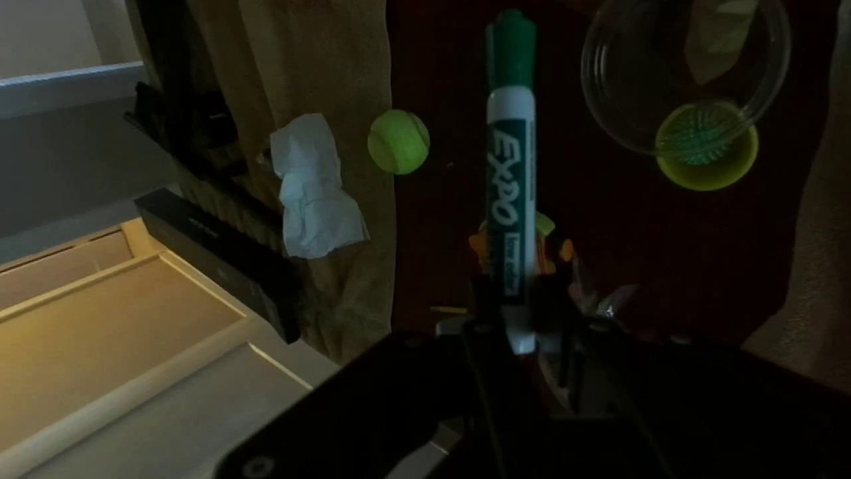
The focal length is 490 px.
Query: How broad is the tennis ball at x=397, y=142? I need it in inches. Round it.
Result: 2 in.
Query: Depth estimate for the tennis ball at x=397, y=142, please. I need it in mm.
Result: 464 mm.
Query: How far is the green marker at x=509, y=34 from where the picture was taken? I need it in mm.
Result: 164 mm.
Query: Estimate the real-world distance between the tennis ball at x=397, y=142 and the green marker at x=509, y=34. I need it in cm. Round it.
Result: 31 cm.
